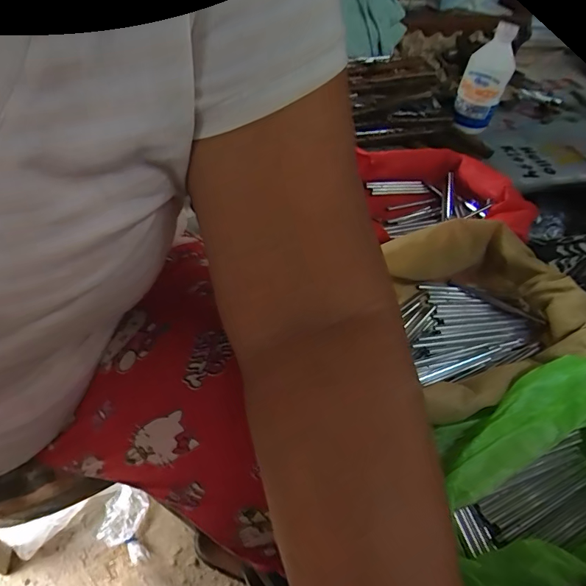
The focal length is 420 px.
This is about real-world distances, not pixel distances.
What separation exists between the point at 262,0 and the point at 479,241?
39.9 cm

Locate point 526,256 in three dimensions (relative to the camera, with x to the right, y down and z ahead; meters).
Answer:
(0.258, -0.040, 0.462)

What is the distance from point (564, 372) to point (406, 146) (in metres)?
0.469

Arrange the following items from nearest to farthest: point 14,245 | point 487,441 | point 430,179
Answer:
point 14,245, point 487,441, point 430,179

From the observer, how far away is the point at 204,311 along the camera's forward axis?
33.0 cm

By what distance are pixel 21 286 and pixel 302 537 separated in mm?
169

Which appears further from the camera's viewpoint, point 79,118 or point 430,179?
point 430,179

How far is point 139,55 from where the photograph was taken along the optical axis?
0.167m

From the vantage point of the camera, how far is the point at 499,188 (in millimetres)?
544

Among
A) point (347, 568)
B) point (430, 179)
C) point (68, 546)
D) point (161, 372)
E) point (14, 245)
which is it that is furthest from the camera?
point (68, 546)

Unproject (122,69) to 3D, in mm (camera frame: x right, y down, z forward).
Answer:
(-69, -90, 168)

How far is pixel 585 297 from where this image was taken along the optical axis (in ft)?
1.392

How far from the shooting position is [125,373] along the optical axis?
1.021ft

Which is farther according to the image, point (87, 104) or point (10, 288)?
point (10, 288)

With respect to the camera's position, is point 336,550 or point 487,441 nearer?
point 336,550

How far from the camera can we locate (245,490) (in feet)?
0.846

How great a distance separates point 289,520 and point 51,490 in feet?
1.119

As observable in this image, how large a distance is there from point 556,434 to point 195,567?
0.626 meters

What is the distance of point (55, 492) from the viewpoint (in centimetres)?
41.3

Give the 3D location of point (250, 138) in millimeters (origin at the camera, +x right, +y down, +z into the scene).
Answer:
(-19, -70, 188)

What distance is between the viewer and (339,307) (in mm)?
201

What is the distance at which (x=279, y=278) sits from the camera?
202 millimetres
